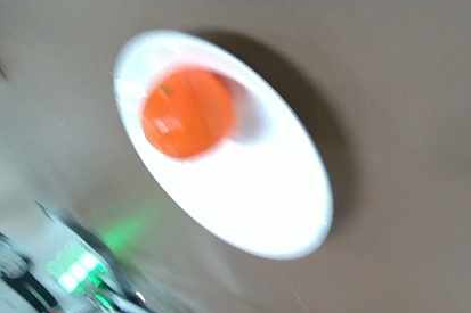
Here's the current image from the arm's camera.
In this photo, the way the white plate at <259, 190> must go, left or right, to reach the orange at <188, 114> is left.
For the white plate at <259, 190> versus the orange at <188, 114> in the camera frame, the vertical direction is down.
